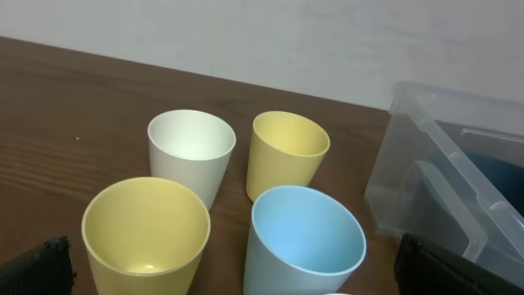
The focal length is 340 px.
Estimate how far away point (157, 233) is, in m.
0.255
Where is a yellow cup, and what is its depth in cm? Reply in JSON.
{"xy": [291, 140], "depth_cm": 35.8}
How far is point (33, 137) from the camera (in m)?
0.385
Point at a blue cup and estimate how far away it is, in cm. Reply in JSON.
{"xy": [306, 242], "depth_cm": 27.1}
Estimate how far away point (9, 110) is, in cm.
42.2
